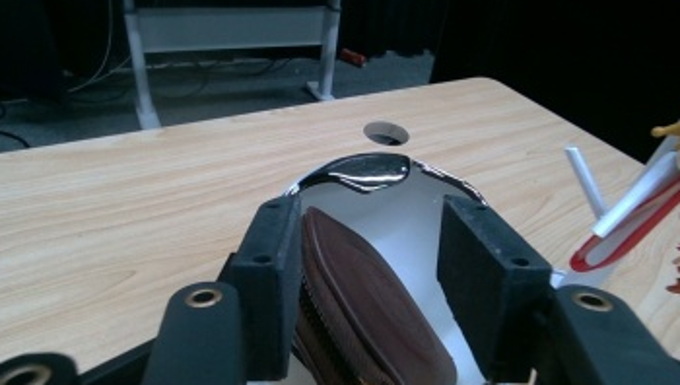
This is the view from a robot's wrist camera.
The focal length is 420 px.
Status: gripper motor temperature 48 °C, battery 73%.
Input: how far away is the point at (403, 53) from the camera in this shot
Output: about 251.8 cm
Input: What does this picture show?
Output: It shows a robot gripper's black fingers on either side of a brown zipped pouch above a light wooden table.
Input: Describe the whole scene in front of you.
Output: My black gripper fingers are open over a brown zipped pouch on a shiny, silvery-white object with a rounded rim, on a light wood-grain table. At the right edge there are some white and red items, partly cut off. Behind the table are a pale metal frame, a dark floor with cables and dark curtains or panels.
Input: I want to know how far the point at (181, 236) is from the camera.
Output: about 30.6 cm
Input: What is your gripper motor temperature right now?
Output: My gripper motor temperature is 48 °C.
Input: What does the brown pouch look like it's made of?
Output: Brown leather or imitation leather.
